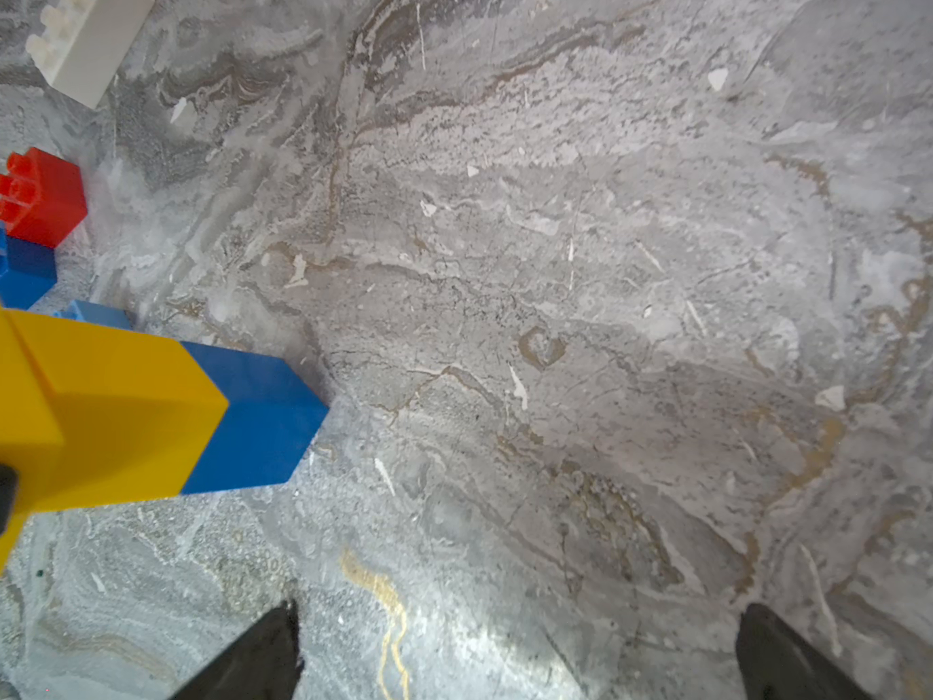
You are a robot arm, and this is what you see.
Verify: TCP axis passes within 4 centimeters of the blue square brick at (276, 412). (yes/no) no
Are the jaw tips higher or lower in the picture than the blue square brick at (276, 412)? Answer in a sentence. In the picture, the jaw tips appear lower than the blue square brick at (276, 412).
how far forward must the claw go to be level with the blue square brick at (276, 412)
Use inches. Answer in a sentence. Moving straight along its axis, the tool tip reaches the level of the blue square brick at (276, 412) after 2.5 inches.
